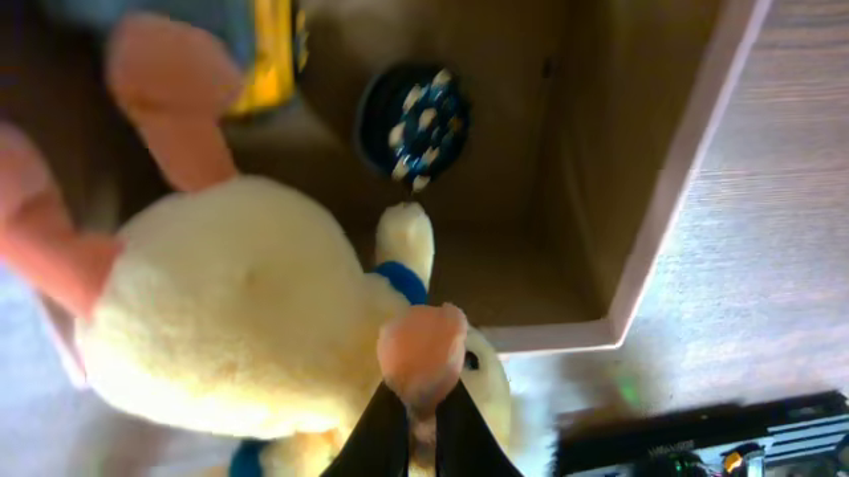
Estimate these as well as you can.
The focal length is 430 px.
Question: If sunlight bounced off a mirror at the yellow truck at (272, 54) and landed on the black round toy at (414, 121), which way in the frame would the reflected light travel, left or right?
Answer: Right.

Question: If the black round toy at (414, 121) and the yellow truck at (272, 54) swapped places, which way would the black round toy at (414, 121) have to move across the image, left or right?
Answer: Left.

